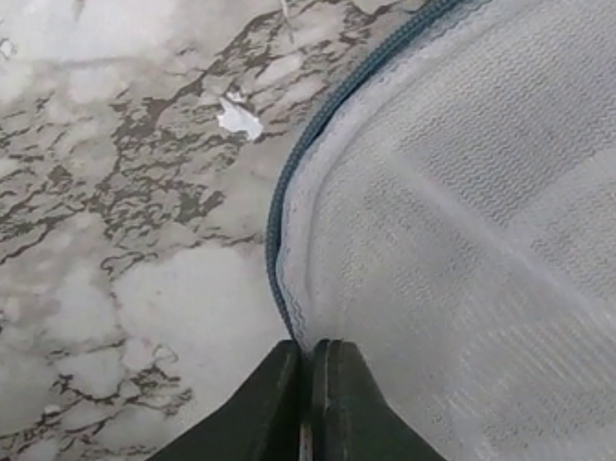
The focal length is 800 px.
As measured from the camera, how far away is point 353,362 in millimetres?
128

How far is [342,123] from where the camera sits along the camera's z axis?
5.74 inches

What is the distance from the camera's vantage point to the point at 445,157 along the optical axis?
14.4cm

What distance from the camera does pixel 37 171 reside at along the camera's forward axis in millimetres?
158

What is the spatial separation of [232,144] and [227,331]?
0.037 metres

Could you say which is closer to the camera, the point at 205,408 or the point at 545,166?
the point at 545,166

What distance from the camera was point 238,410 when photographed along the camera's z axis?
4.14 inches

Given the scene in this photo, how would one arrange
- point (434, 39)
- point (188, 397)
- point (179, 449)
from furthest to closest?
point (188, 397)
point (434, 39)
point (179, 449)

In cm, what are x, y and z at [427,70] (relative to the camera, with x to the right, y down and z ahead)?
(2.1, -2.8, 14.1)

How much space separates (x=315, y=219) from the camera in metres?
0.151

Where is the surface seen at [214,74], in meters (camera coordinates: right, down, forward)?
(-0.017, -0.029, 0.149)

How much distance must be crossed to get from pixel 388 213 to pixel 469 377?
36 mm

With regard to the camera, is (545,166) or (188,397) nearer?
(545,166)

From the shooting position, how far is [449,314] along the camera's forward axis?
0.151 meters

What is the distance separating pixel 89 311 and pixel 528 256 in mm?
88

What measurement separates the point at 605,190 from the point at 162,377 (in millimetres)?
94

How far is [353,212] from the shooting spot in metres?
0.149

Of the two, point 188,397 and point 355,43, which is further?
point 188,397

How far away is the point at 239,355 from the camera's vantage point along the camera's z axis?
0.161 meters

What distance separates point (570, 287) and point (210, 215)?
0.229ft

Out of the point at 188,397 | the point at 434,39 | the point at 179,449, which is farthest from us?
the point at 188,397

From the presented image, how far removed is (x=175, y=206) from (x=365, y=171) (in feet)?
0.123

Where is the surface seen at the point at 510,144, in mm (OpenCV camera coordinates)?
(37, -15, 142)
